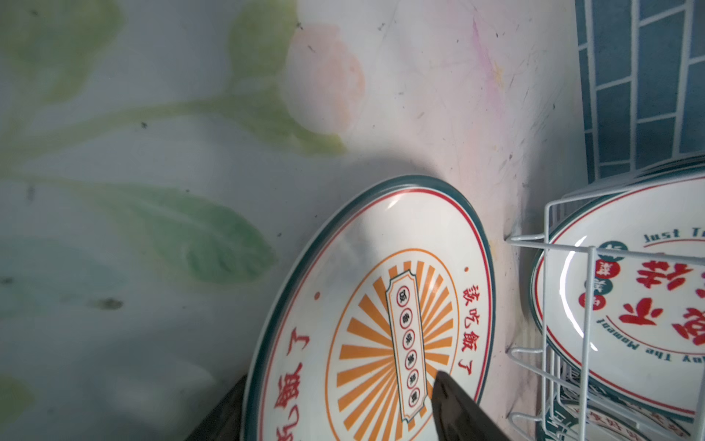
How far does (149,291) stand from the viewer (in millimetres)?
77

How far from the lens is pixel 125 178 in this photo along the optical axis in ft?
0.236

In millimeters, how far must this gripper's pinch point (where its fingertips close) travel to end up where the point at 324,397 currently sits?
19

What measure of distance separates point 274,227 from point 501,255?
8.76 inches

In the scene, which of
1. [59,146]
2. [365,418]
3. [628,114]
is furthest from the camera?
[628,114]

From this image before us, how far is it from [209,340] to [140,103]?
2.89 inches

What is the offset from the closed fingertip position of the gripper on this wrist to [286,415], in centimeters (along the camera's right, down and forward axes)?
(-2.1, 1.2, 0.2)

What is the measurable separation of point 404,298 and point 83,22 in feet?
0.491

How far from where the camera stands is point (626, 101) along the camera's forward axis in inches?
14.38

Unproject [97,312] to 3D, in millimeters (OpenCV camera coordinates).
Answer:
(-70, 19, 70)

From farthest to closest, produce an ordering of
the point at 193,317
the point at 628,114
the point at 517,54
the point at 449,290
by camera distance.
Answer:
the point at 628,114 > the point at 517,54 > the point at 449,290 > the point at 193,317

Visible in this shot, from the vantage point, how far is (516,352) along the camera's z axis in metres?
0.272

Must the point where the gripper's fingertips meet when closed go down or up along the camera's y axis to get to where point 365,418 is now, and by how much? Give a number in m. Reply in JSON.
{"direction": "down", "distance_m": 0.033}

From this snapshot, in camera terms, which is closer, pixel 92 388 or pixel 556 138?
pixel 92 388

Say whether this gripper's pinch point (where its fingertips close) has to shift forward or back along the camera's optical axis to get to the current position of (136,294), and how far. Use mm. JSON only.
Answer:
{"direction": "back", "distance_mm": 19}

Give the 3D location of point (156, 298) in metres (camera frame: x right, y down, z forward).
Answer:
(-0.059, 0.017, 0.078)

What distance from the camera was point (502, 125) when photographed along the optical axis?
21.6 cm

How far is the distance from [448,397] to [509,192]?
0.219 meters

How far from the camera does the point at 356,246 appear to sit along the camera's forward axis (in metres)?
0.111

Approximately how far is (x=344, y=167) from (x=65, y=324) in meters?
0.106

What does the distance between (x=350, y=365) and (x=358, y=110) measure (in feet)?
0.373

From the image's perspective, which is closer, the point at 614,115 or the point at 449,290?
the point at 449,290

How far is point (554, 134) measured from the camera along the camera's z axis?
30.1 cm

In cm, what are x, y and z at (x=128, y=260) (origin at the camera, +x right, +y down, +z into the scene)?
(-6.4, 0.5, 7.3)

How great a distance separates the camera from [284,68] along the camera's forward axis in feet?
0.319

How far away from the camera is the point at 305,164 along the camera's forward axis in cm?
10.6

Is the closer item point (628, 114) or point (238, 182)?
point (238, 182)
